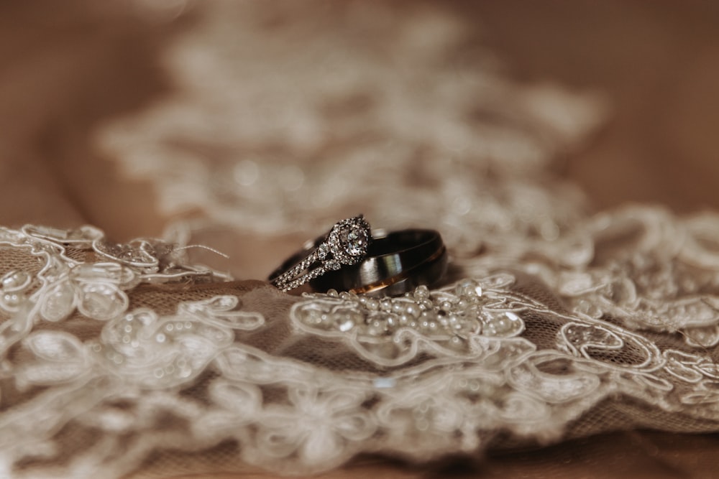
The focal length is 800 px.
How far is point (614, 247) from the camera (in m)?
0.14
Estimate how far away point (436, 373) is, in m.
0.09
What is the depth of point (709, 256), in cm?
13.3
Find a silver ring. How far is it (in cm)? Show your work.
Pixel: (326, 254)
Edge pixels: (274, 284), (369, 228)
Span in the image = √((369 − 274)² + (284 − 228)²) = 110 px
Real span ≈ 1.5 cm
Depth = focal length × real span ÷ span in the image = 800 × 1.5 ÷ 110 = 10.9 cm
